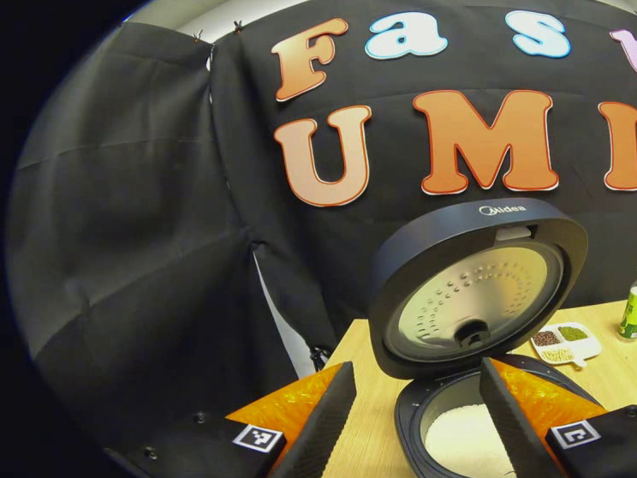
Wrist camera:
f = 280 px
Prompt: Tell me how far into the scene the lid at [477, 286] sits, measured from the camera. [millimetres] Use a full sentence.
Response: As far as I can tell, the lid at [477, 286] is 212 mm from the camera.

Prompt: Where along the depth axis is the point at [630, 142], counting from the camera (millimetres)? Use a full sentence.
Response: From where the picture was taken, the point at [630, 142] is about 296 mm away.

Prompt: Determine whether the point at [456, 99] or the point at [448, 417] is closer to the camera. Use a full sentence.
Response: Of the point at [456, 99] and the point at [448, 417], nearest the camera position is the point at [448, 417].

Prompt: Depth of the point at [487, 50] from the viewer (millimetres)? Use a full sentence.
Response: The distance between the camera and the point at [487, 50] comes out to 458 mm.

Prompt: Determine the distance from the point at [456, 99] to the point at [487, 50]. [millimetres] Use a full sentence.
Response: The segment joining the point at [456, 99] and the point at [487, 50] has a length of 211 mm.

